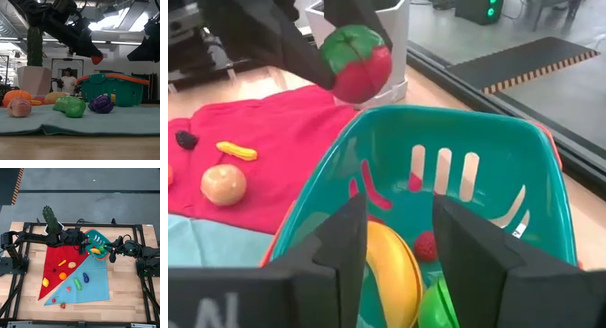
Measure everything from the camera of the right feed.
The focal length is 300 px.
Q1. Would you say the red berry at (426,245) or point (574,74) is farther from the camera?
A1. Point (574,74).

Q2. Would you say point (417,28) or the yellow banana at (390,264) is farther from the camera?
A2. Point (417,28).

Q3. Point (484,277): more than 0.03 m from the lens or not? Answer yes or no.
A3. Yes.

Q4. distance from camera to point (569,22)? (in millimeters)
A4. 3100 mm.

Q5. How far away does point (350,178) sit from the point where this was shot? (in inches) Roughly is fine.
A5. 10 in.

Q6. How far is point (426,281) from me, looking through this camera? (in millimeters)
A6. 250 mm.

